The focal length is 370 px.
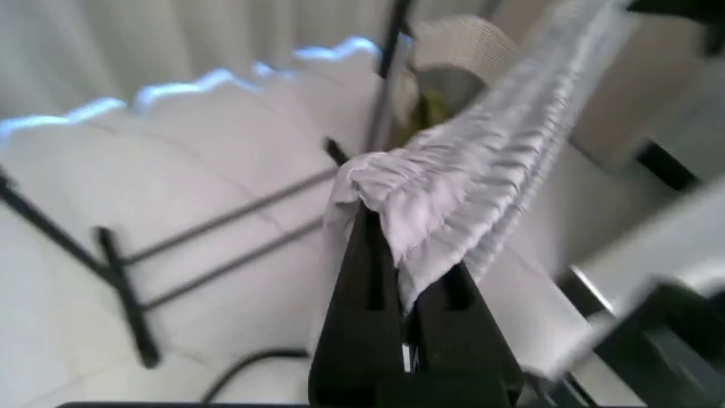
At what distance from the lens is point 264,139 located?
1260 millimetres

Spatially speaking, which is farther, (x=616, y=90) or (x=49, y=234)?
(x=616, y=90)

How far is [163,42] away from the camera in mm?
1154

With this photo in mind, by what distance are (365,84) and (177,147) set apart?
757 mm

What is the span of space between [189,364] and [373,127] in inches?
29.03

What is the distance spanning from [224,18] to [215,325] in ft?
3.126

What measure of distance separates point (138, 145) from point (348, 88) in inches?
30.75

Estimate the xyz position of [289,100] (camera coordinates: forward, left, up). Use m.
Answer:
(1.386, 0.275, 0.397)

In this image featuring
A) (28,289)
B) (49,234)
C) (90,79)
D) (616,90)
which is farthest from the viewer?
(616,90)

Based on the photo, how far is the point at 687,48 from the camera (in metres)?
1.124

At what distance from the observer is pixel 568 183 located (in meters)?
1.370

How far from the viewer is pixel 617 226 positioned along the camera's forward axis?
4.248 feet

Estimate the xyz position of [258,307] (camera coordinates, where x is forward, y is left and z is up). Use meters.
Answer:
(0.954, 0.269, -0.268)

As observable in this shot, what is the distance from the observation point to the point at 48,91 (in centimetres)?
108.4

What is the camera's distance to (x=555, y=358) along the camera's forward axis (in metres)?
1.011

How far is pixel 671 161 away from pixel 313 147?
54.58 inches

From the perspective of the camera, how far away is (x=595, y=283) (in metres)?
1.020

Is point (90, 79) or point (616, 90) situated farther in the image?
point (616, 90)

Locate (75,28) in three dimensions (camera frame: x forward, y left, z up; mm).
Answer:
(974, 775, 476)

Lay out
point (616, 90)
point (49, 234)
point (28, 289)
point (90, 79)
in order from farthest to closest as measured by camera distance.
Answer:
point (616, 90) > point (90, 79) > point (28, 289) > point (49, 234)

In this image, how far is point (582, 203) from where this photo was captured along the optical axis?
1.328 m

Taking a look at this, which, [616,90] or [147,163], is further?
[616,90]

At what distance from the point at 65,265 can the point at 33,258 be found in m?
0.082
